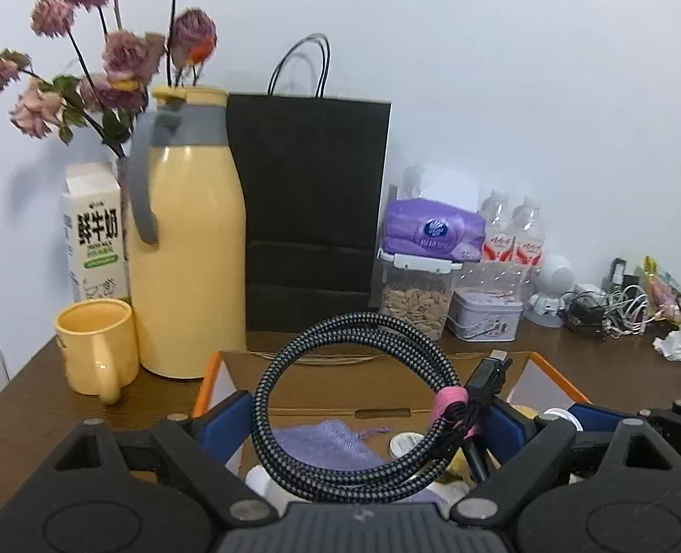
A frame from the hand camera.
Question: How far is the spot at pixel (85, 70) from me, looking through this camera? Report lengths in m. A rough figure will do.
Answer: Approximately 0.39 m.

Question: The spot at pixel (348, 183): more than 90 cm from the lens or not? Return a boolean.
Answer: false

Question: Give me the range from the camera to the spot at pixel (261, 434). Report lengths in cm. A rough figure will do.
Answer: The spot at pixel (261, 434) sits about 13 cm away.

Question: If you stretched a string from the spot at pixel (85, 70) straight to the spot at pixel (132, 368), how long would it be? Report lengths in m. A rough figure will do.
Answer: About 0.40 m, straight-line.

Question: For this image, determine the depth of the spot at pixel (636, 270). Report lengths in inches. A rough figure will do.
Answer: Maybe 27 in.

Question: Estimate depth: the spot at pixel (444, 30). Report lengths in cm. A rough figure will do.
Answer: 54 cm from the camera.

